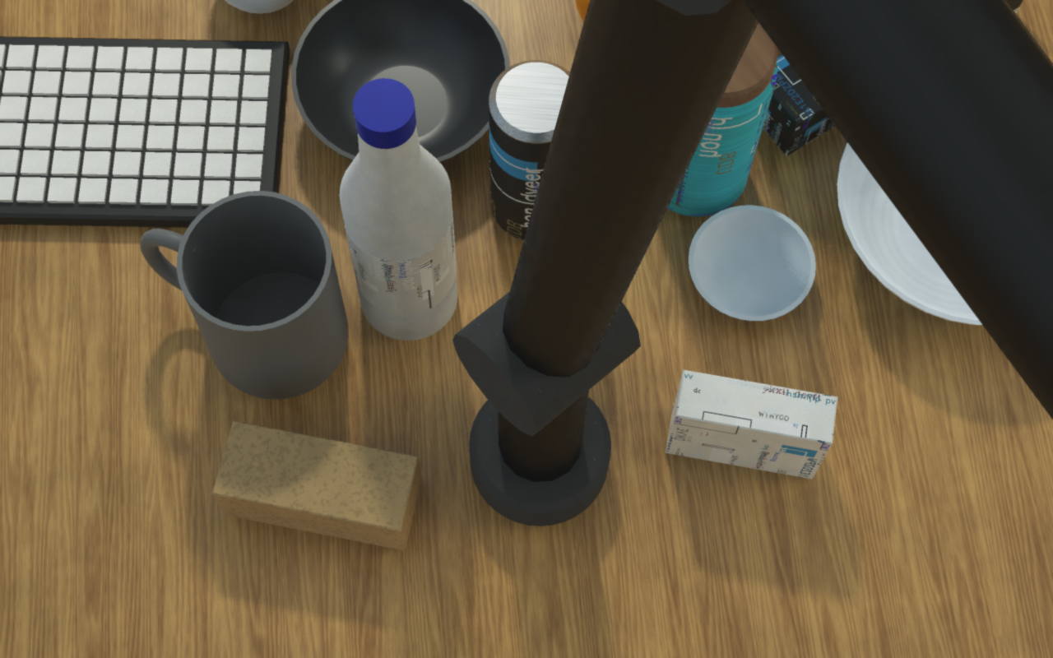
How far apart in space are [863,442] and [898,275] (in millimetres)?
108

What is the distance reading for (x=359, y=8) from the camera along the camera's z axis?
1.06 meters

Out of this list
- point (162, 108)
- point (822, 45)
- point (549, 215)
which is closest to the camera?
point (822, 45)

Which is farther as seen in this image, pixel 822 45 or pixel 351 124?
pixel 351 124

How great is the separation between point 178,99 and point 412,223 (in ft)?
0.85

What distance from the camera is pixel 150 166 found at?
3.376 ft

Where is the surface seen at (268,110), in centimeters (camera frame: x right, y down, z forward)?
(-16.4, -13.9, 104.9)

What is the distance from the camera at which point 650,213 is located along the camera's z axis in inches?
22.79

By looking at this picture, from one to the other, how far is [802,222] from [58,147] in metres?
0.47

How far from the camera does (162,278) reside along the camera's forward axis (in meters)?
1.02

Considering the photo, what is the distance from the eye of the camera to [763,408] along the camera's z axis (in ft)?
3.02

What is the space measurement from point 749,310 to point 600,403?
0.11 m

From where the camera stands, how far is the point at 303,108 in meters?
1.02

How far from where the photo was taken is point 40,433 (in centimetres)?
98.0

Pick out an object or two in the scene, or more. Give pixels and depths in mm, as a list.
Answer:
- mug (258,284): 1013 mm
- bottle (398,218): 864 mm

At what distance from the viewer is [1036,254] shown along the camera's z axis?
0.36 meters

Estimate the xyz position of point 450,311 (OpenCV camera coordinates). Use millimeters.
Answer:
(-46, -11, 1002)

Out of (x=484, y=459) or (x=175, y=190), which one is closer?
(x=484, y=459)
